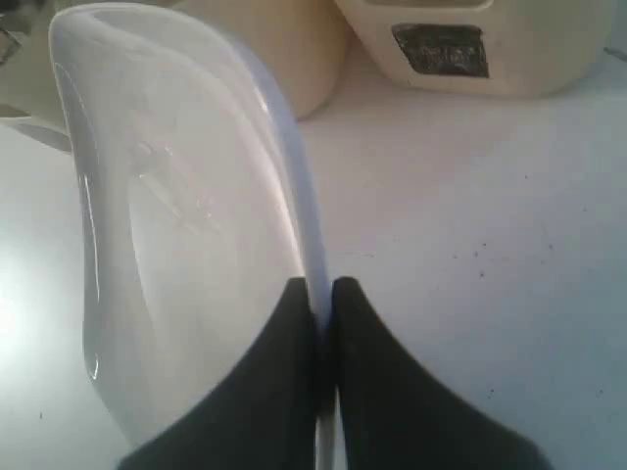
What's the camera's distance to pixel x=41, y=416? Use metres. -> Roughly 0.413 metres from the viewpoint.
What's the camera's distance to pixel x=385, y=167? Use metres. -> Roughly 0.367 metres from the viewpoint.
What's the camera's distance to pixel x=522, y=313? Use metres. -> Roughly 0.277 metres from the viewpoint.
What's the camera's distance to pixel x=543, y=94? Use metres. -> Roughly 0.330 metres from the viewpoint.
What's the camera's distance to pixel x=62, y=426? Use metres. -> Roughly 0.396 metres from the viewpoint.
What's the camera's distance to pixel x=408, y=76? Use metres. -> Roughly 0.352 metres from the viewpoint.
